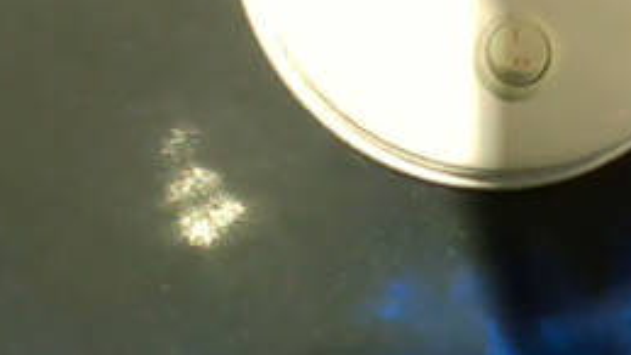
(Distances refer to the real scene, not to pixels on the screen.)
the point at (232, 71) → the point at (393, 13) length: 5 centimetres
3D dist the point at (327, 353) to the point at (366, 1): 10 centimetres
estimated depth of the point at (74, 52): 31 centimetres
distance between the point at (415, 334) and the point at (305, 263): 4 centimetres
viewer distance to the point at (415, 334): 31 centimetres
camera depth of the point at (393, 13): 29 centimetres
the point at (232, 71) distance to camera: 31 centimetres
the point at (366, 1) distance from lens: 29 centimetres
